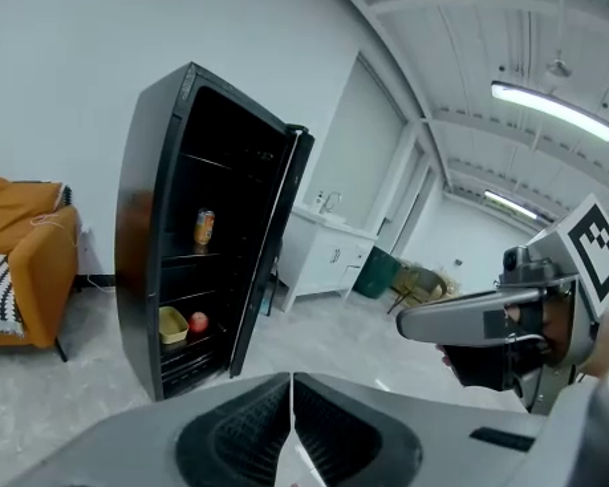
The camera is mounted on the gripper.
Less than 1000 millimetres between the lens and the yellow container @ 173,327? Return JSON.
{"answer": true}
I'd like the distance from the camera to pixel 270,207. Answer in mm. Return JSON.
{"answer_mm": 644}
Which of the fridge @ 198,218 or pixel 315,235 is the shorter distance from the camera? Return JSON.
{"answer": "fridge @ 198,218"}
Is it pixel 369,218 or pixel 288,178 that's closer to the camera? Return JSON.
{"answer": "pixel 288,178"}
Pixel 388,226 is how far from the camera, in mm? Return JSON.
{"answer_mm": 4070}
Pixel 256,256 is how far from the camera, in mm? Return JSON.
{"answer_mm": 673}
